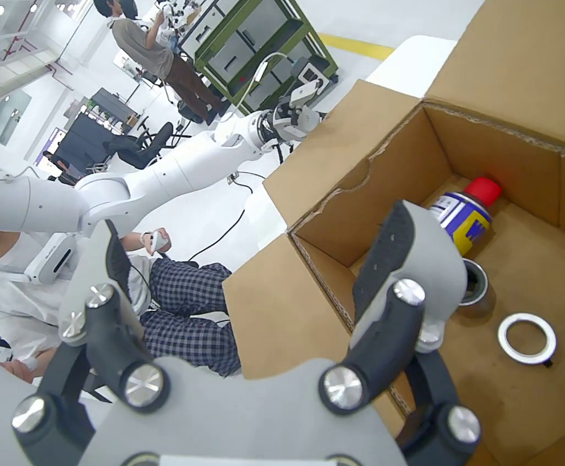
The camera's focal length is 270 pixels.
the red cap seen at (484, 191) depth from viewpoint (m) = 0.330
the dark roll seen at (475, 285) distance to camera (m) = 0.300
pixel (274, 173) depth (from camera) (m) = 0.443
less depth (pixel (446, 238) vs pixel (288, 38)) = pixel (446, 238)
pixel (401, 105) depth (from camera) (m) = 0.326
